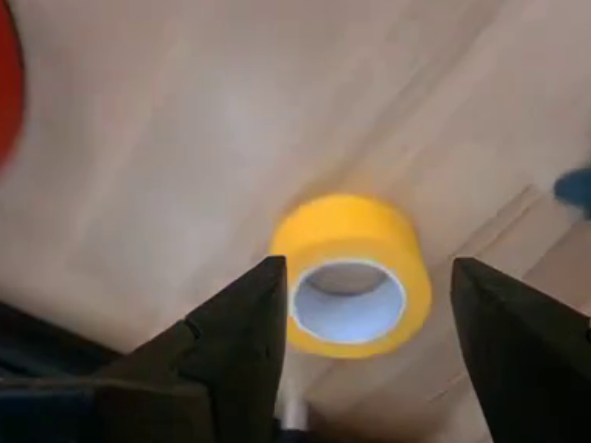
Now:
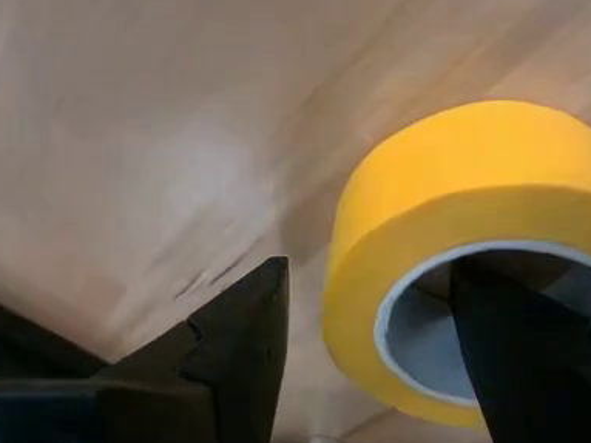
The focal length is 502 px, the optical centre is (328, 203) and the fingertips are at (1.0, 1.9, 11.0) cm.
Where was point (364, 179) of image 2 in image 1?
[285, 231]
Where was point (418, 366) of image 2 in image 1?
[318, 325]
